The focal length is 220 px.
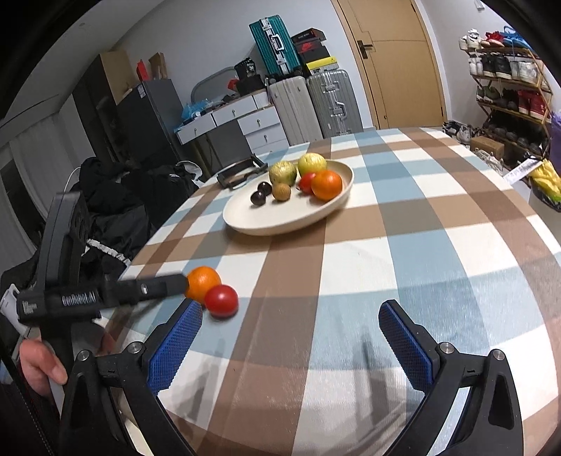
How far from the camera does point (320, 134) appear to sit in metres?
1.737

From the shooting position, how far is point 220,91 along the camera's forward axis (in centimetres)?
184.4

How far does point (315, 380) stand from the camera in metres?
0.126

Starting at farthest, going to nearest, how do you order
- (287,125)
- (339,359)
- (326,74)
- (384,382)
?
(287,125)
(326,74)
(339,359)
(384,382)

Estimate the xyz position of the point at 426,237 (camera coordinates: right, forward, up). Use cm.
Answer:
(14.0, 18.9, 0.5)

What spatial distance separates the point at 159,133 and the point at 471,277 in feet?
8.212

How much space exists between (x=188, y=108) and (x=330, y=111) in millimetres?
1510

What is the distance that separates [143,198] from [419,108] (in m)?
2.876

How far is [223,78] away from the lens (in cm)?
174.0

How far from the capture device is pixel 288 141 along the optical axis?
5.953ft

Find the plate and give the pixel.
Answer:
[280, 221]

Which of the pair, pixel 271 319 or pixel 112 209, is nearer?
pixel 271 319

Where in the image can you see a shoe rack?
(508,91)

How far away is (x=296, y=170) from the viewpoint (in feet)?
1.180

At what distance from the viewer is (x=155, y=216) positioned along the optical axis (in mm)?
755

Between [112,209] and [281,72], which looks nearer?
[112,209]

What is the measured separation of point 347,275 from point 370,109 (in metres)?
2.615

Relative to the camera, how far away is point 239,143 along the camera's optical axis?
7.080ft

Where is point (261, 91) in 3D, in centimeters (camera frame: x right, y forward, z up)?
(-25.7, 152.7, 131.8)
